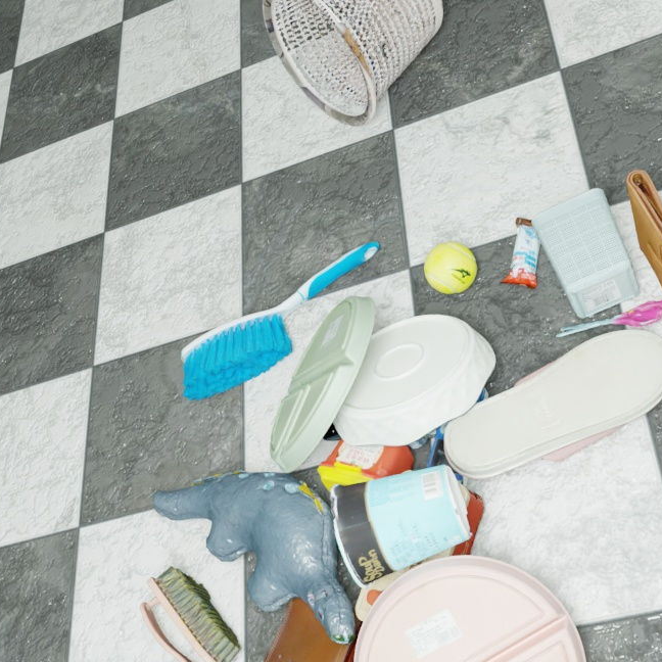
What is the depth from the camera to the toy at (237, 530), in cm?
107.2
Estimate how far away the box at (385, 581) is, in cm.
101.4
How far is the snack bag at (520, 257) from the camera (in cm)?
116.2
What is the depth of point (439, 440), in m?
1.073
